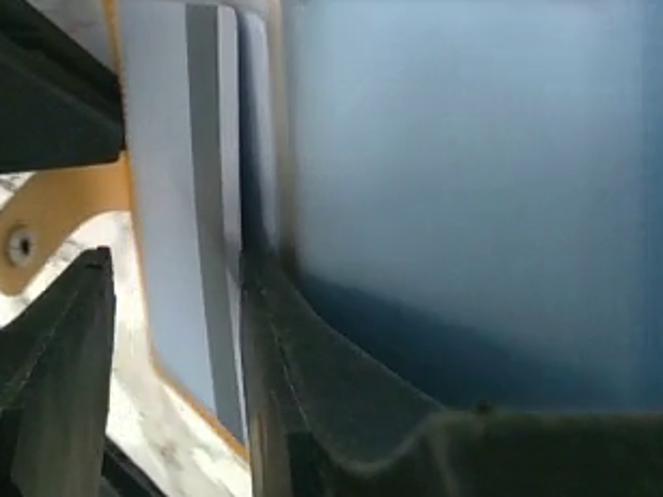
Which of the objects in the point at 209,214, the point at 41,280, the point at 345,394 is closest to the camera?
the point at 345,394

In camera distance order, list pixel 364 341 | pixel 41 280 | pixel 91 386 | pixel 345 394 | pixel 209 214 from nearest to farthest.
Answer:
1. pixel 345 394
2. pixel 91 386
3. pixel 364 341
4. pixel 209 214
5. pixel 41 280

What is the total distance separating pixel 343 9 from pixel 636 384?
2.40 inches

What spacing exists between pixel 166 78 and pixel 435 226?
7.0cm

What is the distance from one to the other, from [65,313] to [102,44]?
4.29 inches

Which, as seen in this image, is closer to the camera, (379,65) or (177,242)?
(379,65)

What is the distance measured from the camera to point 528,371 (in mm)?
116

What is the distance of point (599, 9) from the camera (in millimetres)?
93

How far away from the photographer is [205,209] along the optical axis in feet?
0.540

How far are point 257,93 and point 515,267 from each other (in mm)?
53

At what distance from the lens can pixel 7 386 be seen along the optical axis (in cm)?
8.5

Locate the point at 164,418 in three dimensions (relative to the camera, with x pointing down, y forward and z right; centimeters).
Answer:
(5.1, 25.7, -5.1)

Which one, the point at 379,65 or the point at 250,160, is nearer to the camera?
the point at 379,65

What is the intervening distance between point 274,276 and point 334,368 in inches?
1.47

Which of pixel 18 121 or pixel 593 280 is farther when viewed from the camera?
pixel 18 121

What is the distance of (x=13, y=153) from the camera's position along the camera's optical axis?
174 mm

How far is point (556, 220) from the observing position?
106mm

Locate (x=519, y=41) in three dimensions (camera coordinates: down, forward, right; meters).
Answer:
(-0.024, 0.101, 0.022)

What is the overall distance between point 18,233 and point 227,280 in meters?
0.062

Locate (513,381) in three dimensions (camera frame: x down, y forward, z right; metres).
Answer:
(0.017, 0.118, 0.023)

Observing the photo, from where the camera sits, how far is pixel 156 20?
161 millimetres

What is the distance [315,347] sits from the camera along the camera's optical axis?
100 millimetres

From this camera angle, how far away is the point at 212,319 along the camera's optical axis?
6.92 inches
